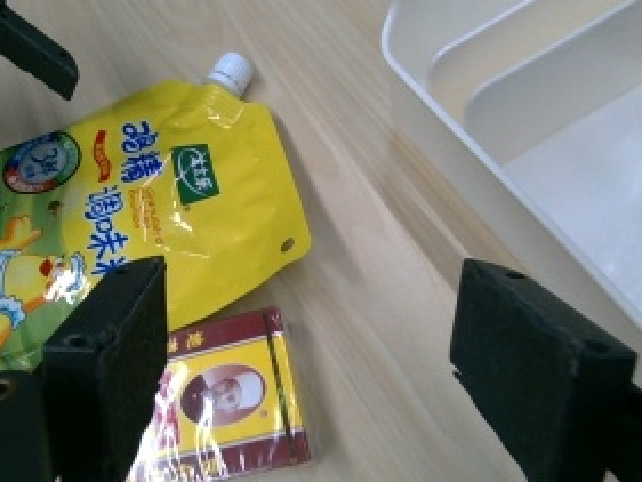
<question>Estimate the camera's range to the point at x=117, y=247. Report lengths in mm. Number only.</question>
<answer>216</answer>
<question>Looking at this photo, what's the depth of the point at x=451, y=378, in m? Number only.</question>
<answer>0.199</answer>
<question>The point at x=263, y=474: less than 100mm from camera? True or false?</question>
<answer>false</answer>
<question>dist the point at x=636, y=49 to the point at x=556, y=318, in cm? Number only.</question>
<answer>18.7</answer>
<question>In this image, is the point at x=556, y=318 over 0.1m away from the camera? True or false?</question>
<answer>false</answer>
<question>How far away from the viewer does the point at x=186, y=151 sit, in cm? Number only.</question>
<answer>24.3</answer>
